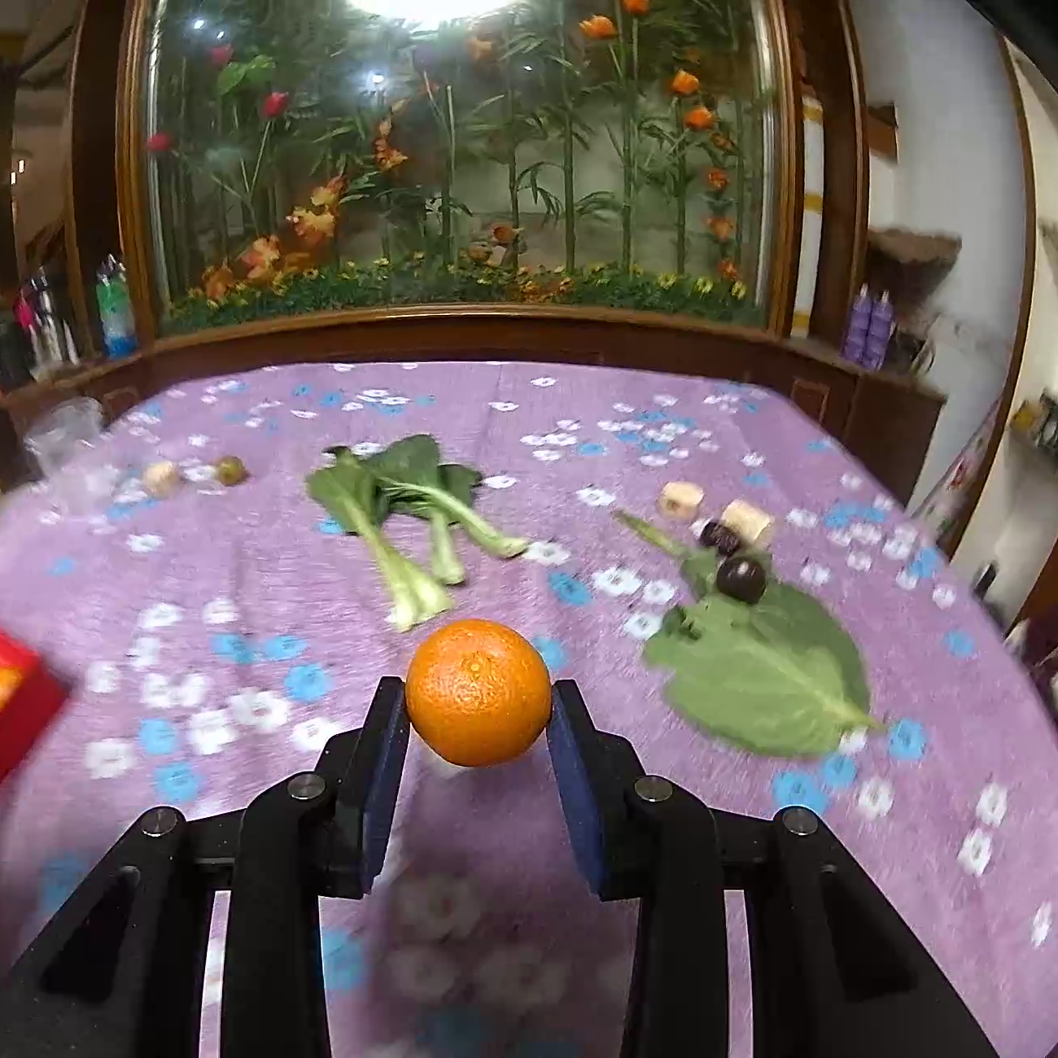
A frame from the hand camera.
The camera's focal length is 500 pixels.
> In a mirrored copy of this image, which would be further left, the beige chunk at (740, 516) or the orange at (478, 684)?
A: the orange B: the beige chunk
B
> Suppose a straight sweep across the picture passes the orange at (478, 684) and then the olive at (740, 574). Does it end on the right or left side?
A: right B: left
A
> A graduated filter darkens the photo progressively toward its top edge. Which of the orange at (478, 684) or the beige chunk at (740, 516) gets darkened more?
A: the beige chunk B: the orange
A
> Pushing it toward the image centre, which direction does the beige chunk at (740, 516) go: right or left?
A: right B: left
B
